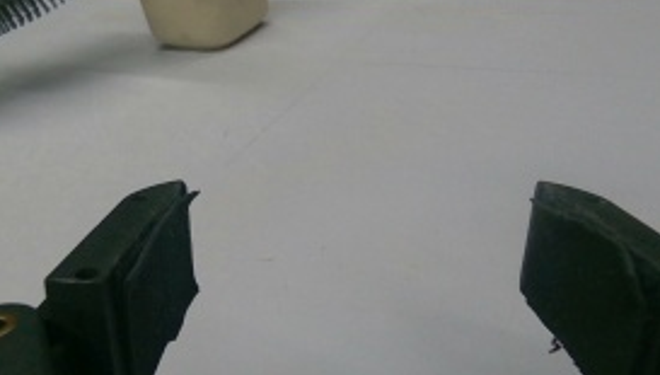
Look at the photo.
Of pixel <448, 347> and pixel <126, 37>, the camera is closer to pixel <448, 347>.
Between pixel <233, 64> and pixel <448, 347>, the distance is 11.1 inches.
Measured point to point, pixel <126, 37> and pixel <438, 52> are 11.3 inches apart.
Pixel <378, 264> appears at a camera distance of 7.6 inches.
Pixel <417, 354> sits 6.3 inches from the camera.
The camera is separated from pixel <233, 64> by 15.0 inches.
